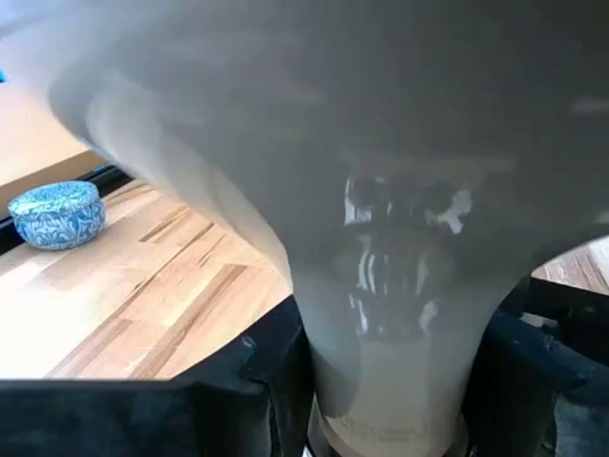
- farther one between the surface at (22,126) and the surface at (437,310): the surface at (22,126)
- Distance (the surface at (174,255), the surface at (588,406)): 29cm
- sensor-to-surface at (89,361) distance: 22cm
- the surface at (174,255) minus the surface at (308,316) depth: 24cm
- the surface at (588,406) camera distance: 5cm
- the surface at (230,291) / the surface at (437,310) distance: 21cm
